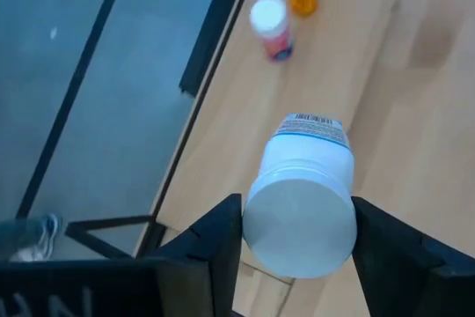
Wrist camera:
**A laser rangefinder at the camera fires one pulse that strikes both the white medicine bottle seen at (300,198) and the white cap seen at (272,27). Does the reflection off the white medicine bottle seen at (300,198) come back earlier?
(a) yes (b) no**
(a)

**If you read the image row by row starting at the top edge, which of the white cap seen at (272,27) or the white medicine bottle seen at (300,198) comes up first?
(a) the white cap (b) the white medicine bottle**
(a)

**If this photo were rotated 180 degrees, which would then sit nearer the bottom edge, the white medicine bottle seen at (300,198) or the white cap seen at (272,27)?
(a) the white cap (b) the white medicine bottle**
(a)

